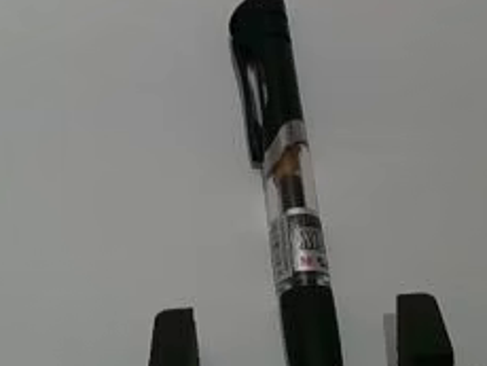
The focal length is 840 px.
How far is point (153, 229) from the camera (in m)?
0.199
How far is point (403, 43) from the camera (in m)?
0.231
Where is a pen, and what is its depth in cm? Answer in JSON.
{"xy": [261, 45], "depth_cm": 21.4}
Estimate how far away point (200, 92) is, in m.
0.221
